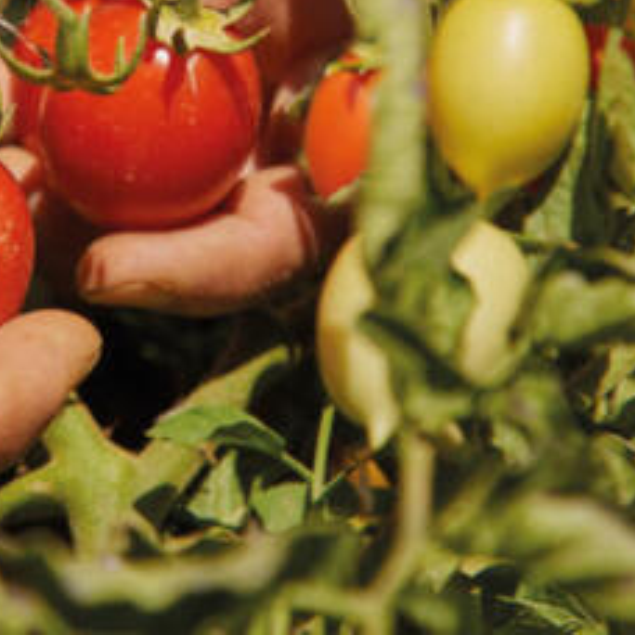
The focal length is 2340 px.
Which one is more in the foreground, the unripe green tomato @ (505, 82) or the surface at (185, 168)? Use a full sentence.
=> Comparing how far the unripe green tomato @ (505, 82) and the surface at (185, 168) are from the camera, the nearer is the unripe green tomato @ (505, 82).
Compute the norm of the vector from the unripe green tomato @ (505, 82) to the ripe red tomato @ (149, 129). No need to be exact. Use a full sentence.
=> A string stretched from the unripe green tomato @ (505, 82) to the ripe red tomato @ (149, 129) would measure 9 centimetres.
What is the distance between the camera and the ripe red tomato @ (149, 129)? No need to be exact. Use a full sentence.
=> From the lens, the ripe red tomato @ (149, 129) is about 46 centimetres away.
